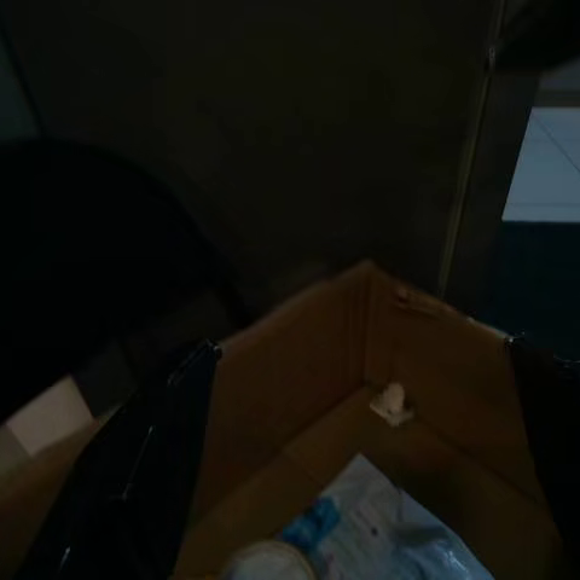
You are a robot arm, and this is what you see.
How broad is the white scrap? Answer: about 39 millimetres
